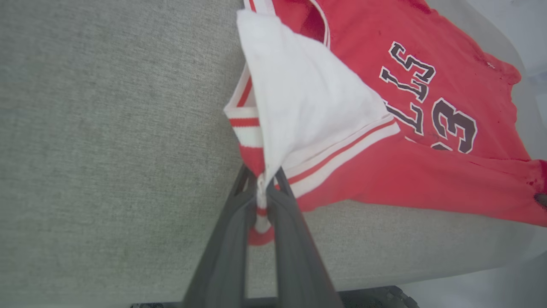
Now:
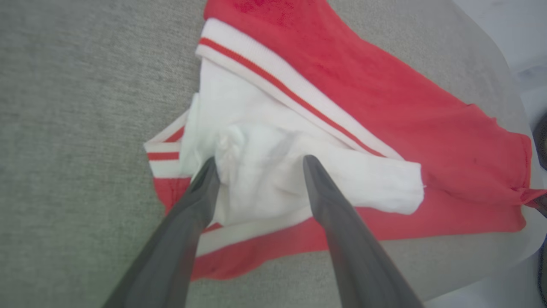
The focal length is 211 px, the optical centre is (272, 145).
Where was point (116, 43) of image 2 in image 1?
[163, 35]
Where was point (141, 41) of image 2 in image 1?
[181, 34]
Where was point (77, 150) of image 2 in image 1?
[135, 111]
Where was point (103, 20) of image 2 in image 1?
[154, 17]
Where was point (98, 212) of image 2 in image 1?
[148, 157]
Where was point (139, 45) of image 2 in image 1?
[179, 36]
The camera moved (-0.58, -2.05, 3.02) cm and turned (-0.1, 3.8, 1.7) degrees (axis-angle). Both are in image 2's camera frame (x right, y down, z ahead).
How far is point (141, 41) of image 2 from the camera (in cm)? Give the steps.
In image 1: (181, 34)
Lens distortion: small
Without the rotation = (181, 34) rotated by (0.1, -3.8, -1.7) degrees = (160, 33)
Shift in x = 160 - 141 = 19 px
Pixels from centre = 160 - 272 = -112 px
Depth = (focal length * move right - pixels from centre * move ahead) / shift = (211 * (-0.58) - (-112) * 3.02) / 19 = (-122.38 - (-338.24)) / 19 = 215.86 / 19 = 11.4 cm
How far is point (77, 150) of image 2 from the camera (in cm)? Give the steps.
In image 1: (135, 111)
Lens distortion: too large to triangulate
Depth: about 8.8 cm
